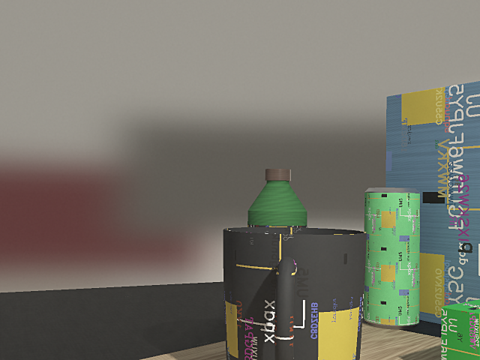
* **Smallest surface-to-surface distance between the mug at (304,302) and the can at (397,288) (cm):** 15.0
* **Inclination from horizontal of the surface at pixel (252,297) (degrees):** 88
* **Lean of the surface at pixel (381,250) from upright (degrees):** 0
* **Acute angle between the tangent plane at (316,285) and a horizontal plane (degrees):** 88
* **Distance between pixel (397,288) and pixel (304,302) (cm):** 23.8
